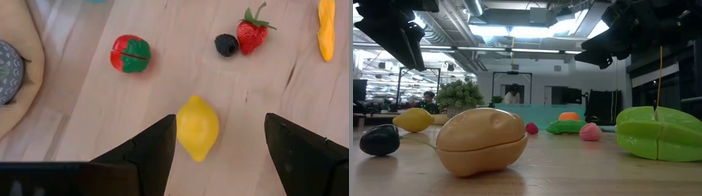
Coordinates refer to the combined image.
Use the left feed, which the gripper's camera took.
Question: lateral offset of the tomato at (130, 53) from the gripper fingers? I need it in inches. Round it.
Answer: 3 left

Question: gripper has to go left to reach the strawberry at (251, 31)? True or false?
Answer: false

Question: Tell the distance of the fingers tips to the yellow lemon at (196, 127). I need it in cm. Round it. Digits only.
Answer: 8

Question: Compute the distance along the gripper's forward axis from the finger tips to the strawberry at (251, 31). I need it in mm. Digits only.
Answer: 112

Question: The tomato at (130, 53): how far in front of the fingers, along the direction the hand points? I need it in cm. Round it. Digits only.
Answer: 11

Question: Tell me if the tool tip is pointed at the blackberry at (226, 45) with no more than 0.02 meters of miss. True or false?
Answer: false

